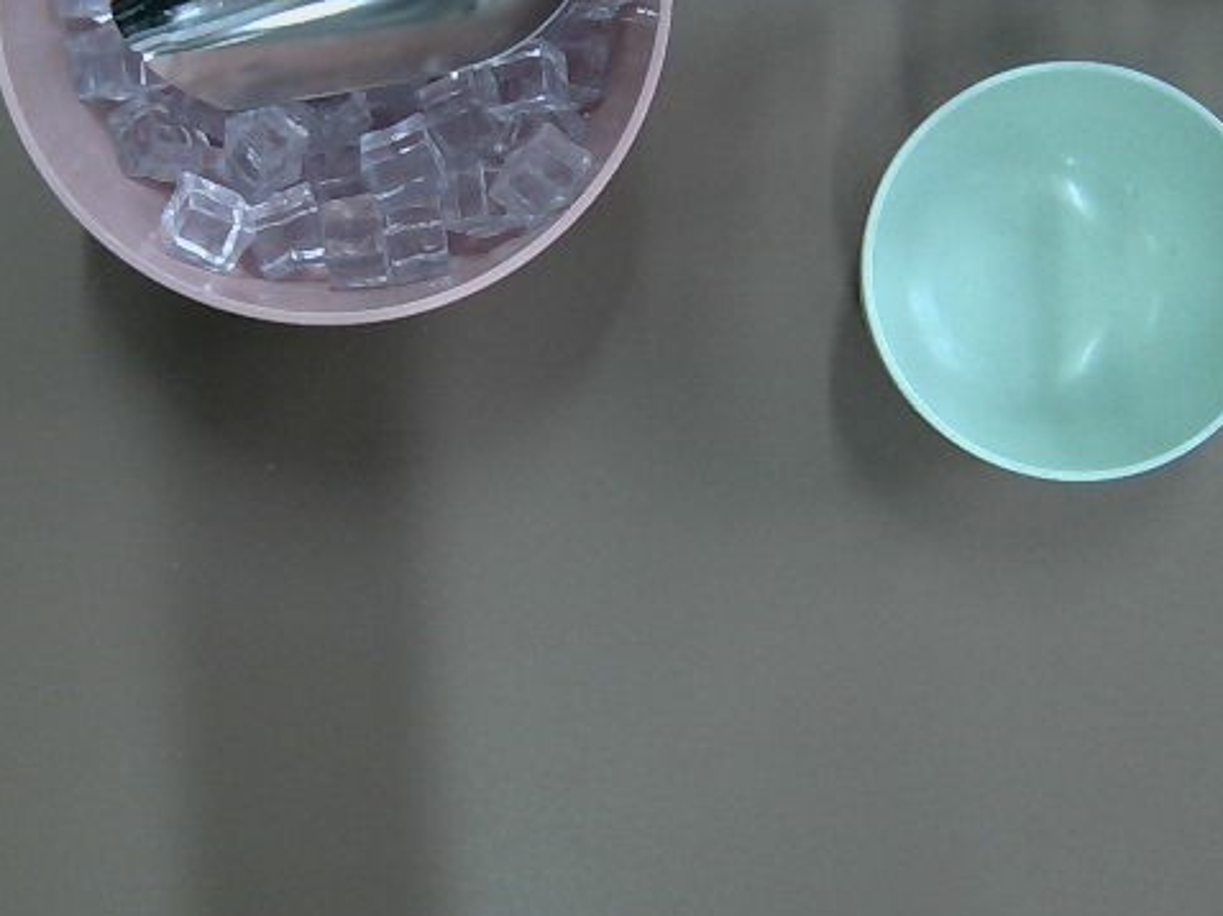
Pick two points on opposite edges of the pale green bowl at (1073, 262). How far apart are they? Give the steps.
Actual size ~ 13.5 cm
Opposite edges: (1074, 62), (1074, 479)
Size in pixels = 479 - 62 = 417 px
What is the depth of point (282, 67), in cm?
35.3
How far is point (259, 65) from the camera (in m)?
0.353
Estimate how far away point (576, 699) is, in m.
0.427
